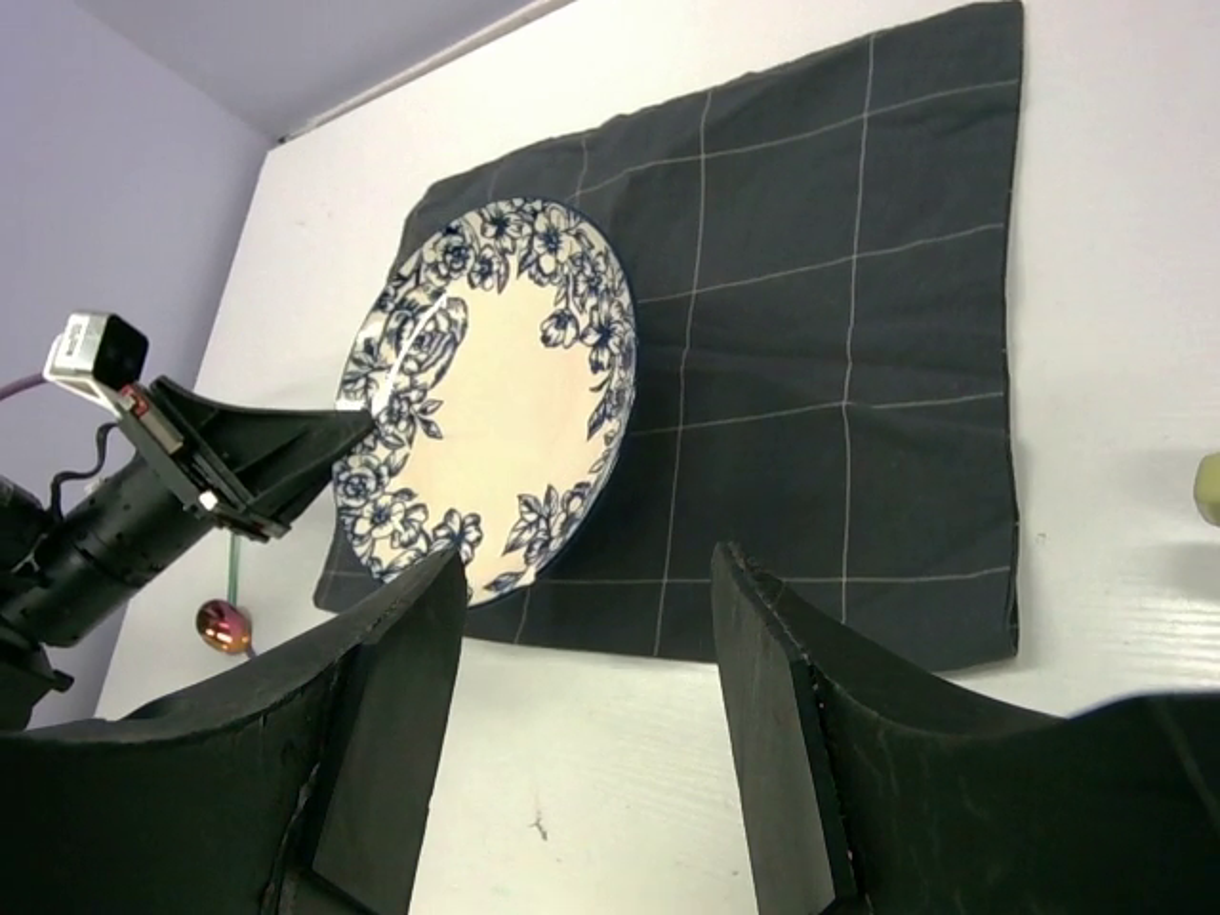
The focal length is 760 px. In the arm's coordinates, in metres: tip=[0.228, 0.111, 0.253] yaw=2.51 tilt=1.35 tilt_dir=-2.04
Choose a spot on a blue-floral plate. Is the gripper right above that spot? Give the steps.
Blue-floral plate: at (492, 353)
Going straight down, the gripper lands at: (911, 687)
Error right in the image ~ -0.160 m
Error up in the image ~ 0.174 m
Image right, in the arm's axes = (cos(yaw), sin(yaw)) = (cos(2.51), sin(2.51)) = (-0.807, 0.590)
Image up, in the arm's axes = (-sin(yaw), cos(yaw)) = (-0.590, -0.807)
Move = error right * image right + error up * image up = -0.160 * (-0.807, 0.590) + 0.174 * (-0.590, -0.807) = (0.026, -0.235) m
Target = tip + move = (0.228, 0.111) + (0.026, -0.235) = (0.254, -0.124) m
Distance to move = sqrt(0.026**2 + (-0.235)**2) = 0.236 m
Lined up (within 0.02 m)? 0.236 >= 0.02, so no
